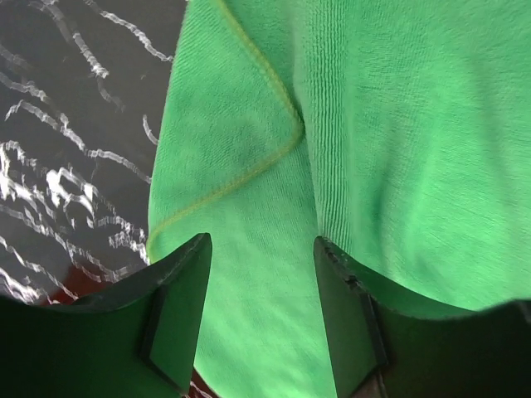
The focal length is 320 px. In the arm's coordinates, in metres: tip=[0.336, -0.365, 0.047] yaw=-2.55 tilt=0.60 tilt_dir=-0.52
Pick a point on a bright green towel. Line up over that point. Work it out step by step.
Bright green towel: at (362, 123)
Spot straight below the gripper: (276, 225)
Error right in the image ≈ 0.038 m
Error up in the image ≈ 0.054 m
Image right, in the arm's axes = (cos(yaw), sin(yaw)) = (cos(-2.55), sin(-2.55)) = (-0.830, -0.558)
Image up, in the arm's axes = (-sin(yaw), cos(yaw)) = (0.558, -0.830)
Move = error right * image right + error up * image up = 0.038 * (-0.830, -0.558) + 0.054 * (0.558, -0.830) = (-0.001, -0.066) m
Goal = tip + move = (0.336, -0.365) + (-0.001, -0.066) = (0.335, -0.431) m
Length of the move = sqrt((-0.001)^2 + (-0.066)^2) = 0.066 m
Lined up before moving (within 0.02 m)? 0.066 >= 0.02, so no
